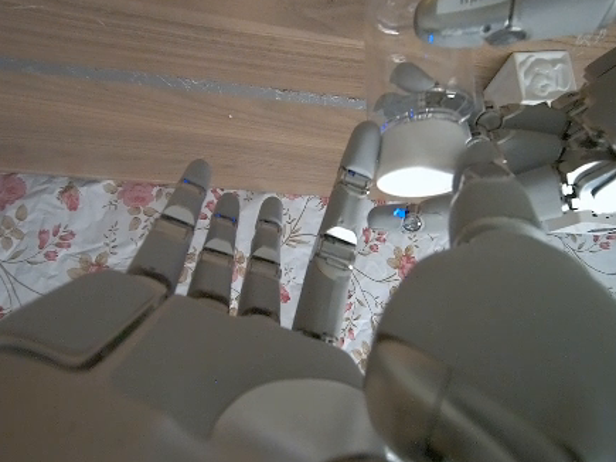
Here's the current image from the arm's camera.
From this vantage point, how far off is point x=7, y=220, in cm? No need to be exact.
49 centimetres
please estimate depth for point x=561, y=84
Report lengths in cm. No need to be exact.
32 centimetres
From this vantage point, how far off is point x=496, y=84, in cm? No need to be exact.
35 centimetres
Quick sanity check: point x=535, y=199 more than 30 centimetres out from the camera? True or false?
False
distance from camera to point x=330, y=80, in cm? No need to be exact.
35 centimetres
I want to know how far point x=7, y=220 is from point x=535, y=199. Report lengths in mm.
684 millimetres
